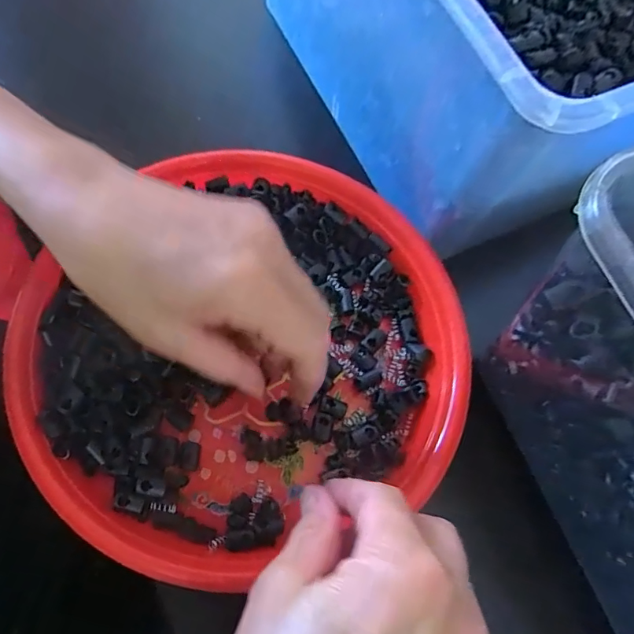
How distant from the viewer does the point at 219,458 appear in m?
0.250

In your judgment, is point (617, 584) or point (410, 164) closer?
point (617, 584)

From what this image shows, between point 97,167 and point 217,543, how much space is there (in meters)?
0.182

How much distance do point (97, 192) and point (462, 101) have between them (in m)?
0.157

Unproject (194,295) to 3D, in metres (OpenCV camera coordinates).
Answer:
(-0.048, -0.007, 0.184)

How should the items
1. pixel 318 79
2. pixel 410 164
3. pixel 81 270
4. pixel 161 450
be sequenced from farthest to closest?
1. pixel 318 79
2. pixel 410 164
3. pixel 161 450
4. pixel 81 270

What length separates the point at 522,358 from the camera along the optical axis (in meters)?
0.241

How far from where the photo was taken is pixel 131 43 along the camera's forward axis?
2.373 ft

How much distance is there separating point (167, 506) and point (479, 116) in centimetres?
22.3

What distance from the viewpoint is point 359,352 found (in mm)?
282

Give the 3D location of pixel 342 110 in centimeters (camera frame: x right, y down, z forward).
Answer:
(1.3, -13.3, 34.5)

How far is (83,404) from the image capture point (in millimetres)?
236

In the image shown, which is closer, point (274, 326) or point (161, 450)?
point (274, 326)

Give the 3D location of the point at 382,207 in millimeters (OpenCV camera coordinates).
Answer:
(36, -62, 302)

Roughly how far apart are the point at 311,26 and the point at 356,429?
0.853ft

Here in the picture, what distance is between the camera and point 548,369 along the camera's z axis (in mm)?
225

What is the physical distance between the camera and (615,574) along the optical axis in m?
0.226

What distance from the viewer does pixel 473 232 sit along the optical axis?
298mm

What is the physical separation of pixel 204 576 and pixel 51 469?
9.1 centimetres

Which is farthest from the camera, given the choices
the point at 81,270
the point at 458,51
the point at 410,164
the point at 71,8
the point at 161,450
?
the point at 71,8

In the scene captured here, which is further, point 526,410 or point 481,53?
point 526,410

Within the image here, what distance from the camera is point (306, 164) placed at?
0.308 metres

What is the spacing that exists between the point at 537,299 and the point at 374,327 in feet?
0.306
